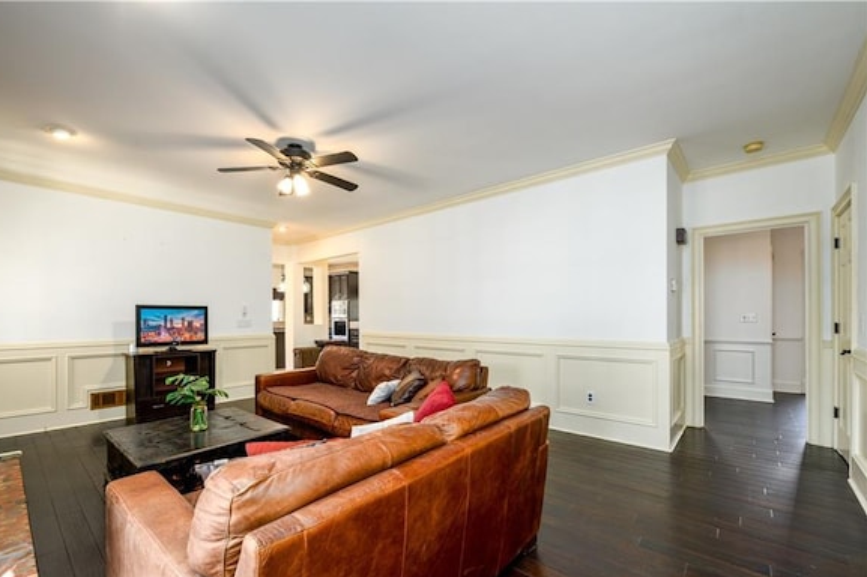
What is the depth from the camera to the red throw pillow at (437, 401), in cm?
226.0
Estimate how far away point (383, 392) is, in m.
3.520
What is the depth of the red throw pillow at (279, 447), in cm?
171.6
